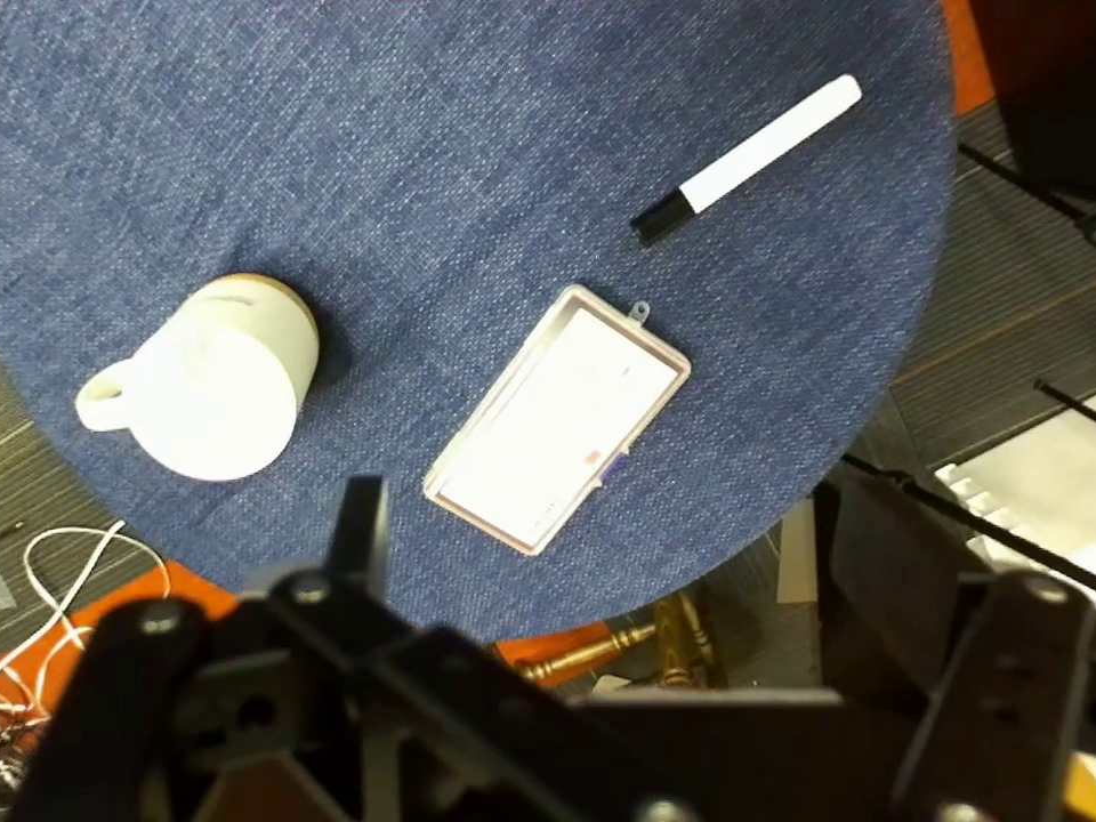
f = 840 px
[INFO] the mug at x=203, y=392 - width: 122 mm
[INFO] camera range to the marker at x=823, y=106: 461 mm
[INFO] the mug at x=203, y=392 → the marker at x=823, y=106 length: 367 mm
[INFO] measured depth of the mug at x=203, y=392: 424 mm
